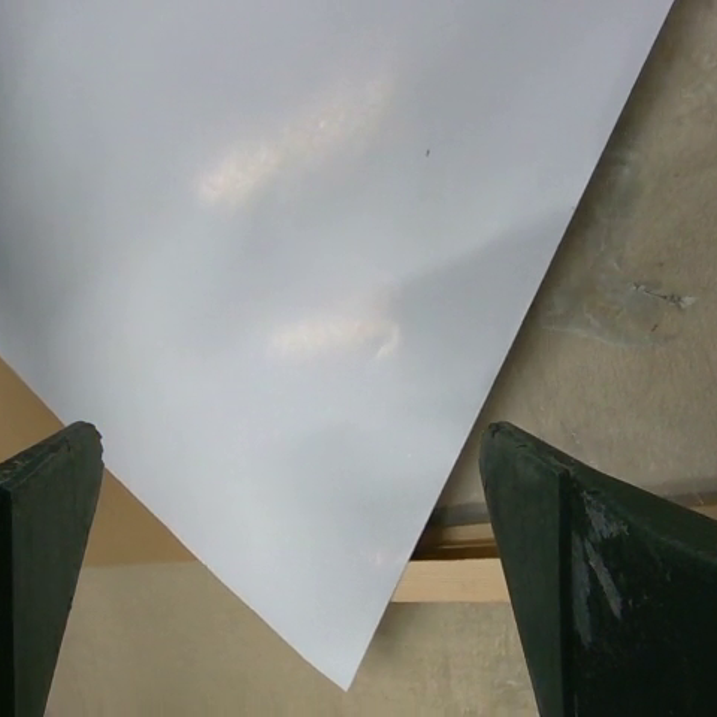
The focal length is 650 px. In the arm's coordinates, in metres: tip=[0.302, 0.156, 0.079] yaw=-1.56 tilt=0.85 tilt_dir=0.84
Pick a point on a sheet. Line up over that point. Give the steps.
Sheet: at (274, 179)
Going straight down, the gripper lands at: (433, 360)
Offset right in the image ≈ -0.060 m
Offset up in the image ≈ 0.050 m
Image right, in the arm's axes = (cos(yaw), sin(yaw)) = (cos(-1.56), sin(-1.56)) = (0.011, -1.000)
Image up, in the arm's axes = (-sin(yaw), cos(yaw)) = (1.000, 0.011)
Move = offset right × image right + offset up × image up = -0.060 × (0.011, -1.000) + 0.050 × (1.000, 0.011) = (0.049, 0.061) m
New position = tip + move = (0.302, 0.156) + (0.049, 0.061) = (0.351, 0.217) m
Distance to move = √(0.049² + 0.061²) = 0.078 m
Lined up to begin with (within 0.02 m)? 0.078 ≥ 0.02, so no
